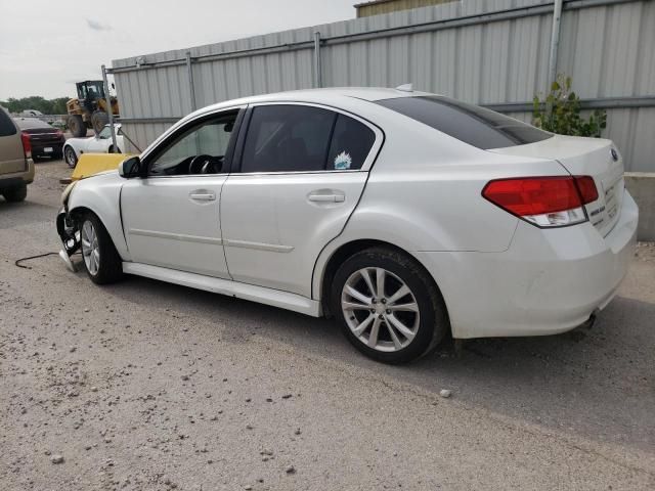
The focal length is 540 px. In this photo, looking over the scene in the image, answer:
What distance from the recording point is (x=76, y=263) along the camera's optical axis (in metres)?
6.02

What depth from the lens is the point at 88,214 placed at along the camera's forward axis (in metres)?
5.14

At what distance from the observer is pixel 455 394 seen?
9.96ft

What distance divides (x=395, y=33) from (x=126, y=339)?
588 cm

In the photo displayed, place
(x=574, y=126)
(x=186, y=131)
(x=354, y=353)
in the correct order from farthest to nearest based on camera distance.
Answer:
1. (x=574, y=126)
2. (x=186, y=131)
3. (x=354, y=353)

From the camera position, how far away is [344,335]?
356 cm

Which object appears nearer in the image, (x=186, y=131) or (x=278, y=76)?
(x=186, y=131)

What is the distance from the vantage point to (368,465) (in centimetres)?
245

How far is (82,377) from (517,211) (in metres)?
2.76

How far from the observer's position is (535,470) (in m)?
2.38

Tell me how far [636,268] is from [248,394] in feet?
12.9

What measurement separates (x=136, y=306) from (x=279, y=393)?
2.06m

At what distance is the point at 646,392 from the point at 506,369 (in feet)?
2.42

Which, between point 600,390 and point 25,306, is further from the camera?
point 25,306

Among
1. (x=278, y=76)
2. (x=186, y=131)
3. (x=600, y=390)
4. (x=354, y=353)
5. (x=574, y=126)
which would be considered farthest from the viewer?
(x=278, y=76)

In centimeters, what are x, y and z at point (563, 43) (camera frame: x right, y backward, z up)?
(282, -646, 241)

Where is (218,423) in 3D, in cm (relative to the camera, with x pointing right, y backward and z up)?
(-57, -283, -93)

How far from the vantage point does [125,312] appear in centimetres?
450

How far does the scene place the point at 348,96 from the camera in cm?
352

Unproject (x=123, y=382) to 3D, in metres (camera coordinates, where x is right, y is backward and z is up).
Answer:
(-1.25, -3.32, -0.84)

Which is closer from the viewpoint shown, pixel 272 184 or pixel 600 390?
pixel 600 390

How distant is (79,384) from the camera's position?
3.31m

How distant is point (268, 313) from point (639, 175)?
4201mm
